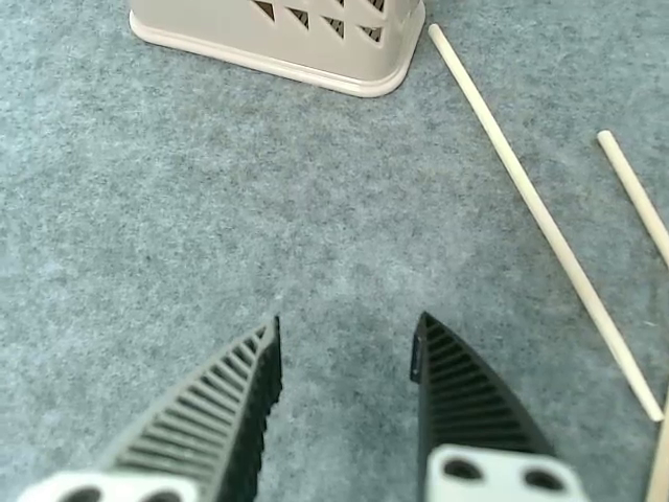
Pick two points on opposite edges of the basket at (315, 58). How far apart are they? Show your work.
Actual span ≈ 12.1 cm
Opposite edges: (174, 48), (414, 48)
Span in the image = 414 - 174 = 240 px
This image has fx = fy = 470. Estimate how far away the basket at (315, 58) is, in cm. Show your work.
Distance = focal length · actual span / span in the image = 470 · 12.1 / 240 = 23.7 cm
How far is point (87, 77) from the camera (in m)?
0.238
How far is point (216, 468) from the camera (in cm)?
7.9
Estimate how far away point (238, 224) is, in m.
0.206
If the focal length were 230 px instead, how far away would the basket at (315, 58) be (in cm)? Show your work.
Distance = focal length · actual span / span in the image = 230 · 12.1 / 240 = 11.6 cm
